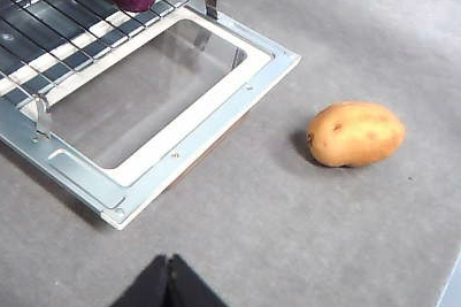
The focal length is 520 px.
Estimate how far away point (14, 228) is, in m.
0.42
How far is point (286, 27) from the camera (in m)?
0.66
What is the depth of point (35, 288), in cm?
39.4
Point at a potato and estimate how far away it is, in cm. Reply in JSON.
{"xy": [351, 132], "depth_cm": 48.6}
